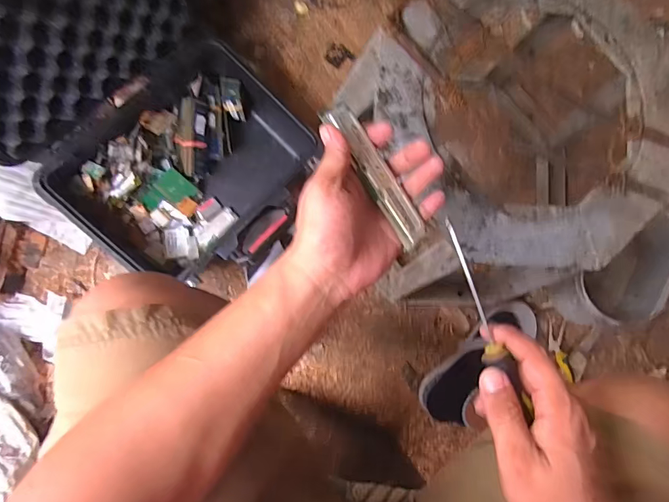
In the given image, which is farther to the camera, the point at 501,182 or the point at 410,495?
the point at 501,182

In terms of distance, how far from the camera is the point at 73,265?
2.520 feet

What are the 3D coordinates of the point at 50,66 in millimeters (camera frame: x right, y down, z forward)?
(-370, -242, 579)

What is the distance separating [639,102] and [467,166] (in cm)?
36.4

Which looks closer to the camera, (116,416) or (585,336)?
(116,416)

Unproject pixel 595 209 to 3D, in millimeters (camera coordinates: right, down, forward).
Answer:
(317, -51, 479)

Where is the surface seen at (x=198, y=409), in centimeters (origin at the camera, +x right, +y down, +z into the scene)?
(-8.2, 9.6, 26.0)

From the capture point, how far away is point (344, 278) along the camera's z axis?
301 millimetres

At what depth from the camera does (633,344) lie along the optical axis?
0.802 m

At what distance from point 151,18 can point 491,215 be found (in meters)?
0.562

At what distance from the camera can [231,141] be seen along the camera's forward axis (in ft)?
2.581

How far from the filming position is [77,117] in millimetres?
648

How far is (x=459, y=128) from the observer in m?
0.847

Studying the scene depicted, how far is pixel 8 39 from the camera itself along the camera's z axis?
0.524 metres

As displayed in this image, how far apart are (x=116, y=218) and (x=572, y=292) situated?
0.791 meters

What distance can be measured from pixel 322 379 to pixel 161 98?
573mm

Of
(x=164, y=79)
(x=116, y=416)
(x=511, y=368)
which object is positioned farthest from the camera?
(x=164, y=79)

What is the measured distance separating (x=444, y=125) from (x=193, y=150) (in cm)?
48.8

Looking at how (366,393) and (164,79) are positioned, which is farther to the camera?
(366,393)

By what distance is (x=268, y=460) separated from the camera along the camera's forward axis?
34.9cm

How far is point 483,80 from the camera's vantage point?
2.712ft

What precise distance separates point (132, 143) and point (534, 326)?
2.577 feet

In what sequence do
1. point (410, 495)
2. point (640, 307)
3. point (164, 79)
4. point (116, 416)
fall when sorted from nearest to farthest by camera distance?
point (116, 416) < point (410, 495) < point (164, 79) < point (640, 307)
